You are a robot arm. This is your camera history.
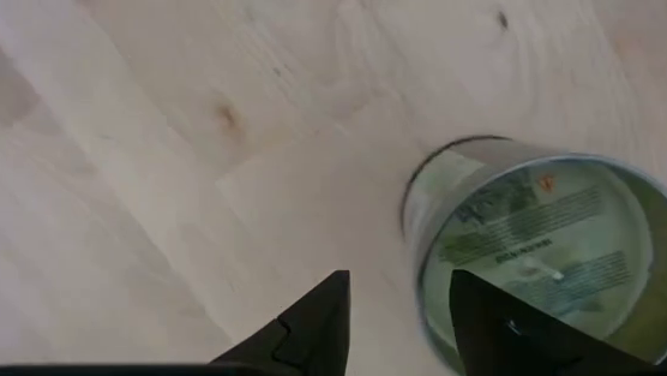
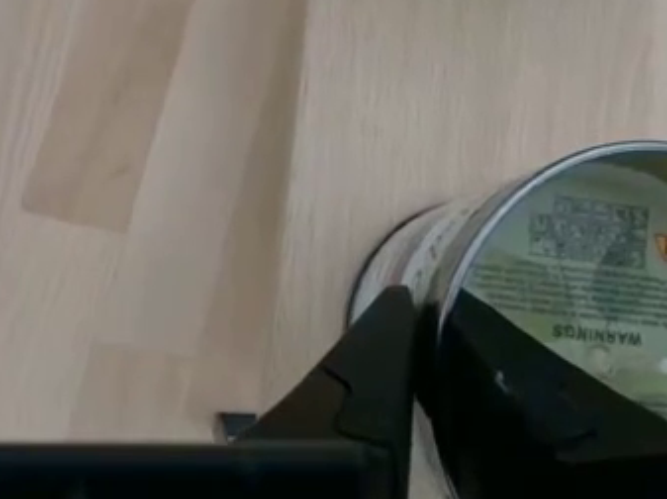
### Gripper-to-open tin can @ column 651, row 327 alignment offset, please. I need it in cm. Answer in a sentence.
For a straight-on approach to the open tin can @ column 651, row 327, shift the end effector 4.7 centimeters to the right and 1.1 centimeters down.

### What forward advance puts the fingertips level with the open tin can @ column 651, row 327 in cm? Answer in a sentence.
The along-axis distance from the fingertips to the open tin can @ column 651, row 327 works out to 1.3 centimeters.

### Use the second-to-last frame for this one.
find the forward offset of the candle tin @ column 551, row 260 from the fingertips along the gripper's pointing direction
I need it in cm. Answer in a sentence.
The gripper's remaining advance to be level with the candle tin @ column 551, row 260 is 2.6 centimeters.

